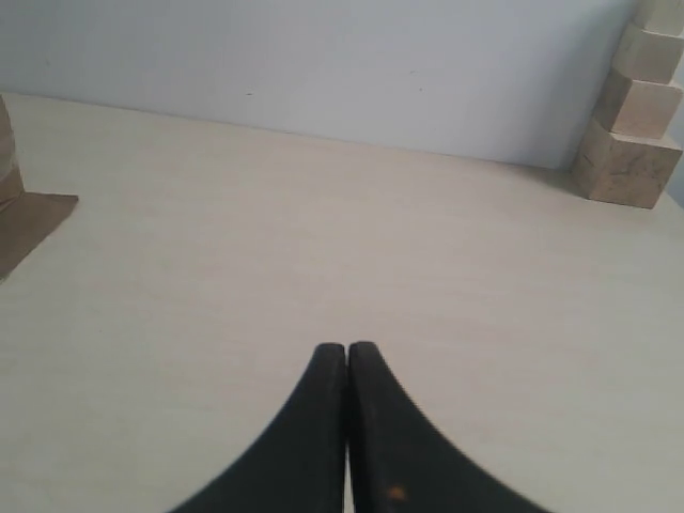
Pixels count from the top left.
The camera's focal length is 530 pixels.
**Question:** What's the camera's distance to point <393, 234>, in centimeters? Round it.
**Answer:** About 51 centimetres.

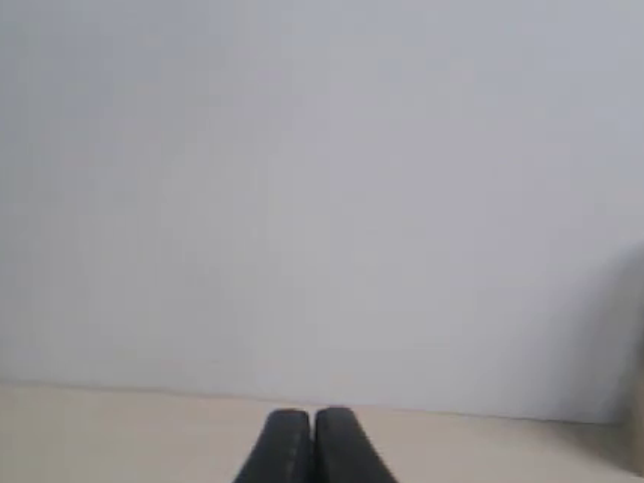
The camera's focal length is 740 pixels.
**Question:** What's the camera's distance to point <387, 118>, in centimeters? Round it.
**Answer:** About 65 centimetres.

